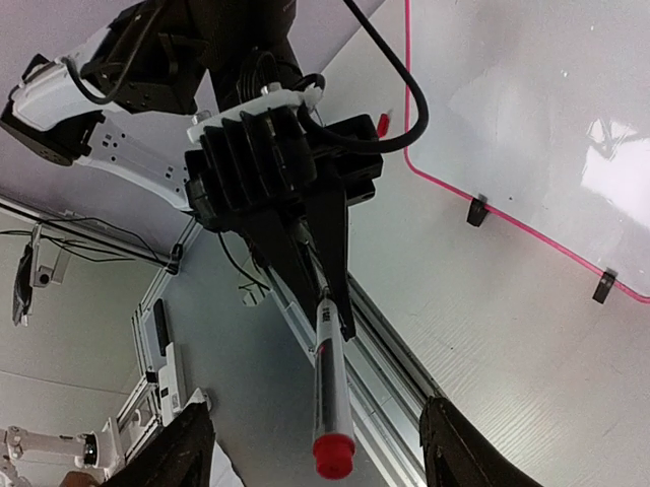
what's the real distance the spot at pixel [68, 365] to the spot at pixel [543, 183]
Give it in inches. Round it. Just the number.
71
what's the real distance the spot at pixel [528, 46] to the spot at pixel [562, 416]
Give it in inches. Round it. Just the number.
14
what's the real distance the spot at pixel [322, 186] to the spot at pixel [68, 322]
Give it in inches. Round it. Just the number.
58
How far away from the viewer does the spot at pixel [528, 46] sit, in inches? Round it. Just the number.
9
